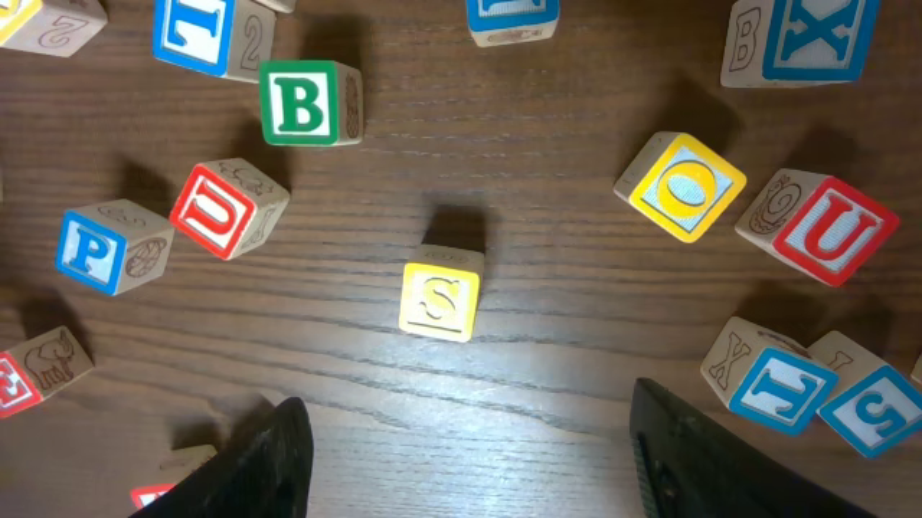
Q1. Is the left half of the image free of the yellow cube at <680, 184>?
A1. yes

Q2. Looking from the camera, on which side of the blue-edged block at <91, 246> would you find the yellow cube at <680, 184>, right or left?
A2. right

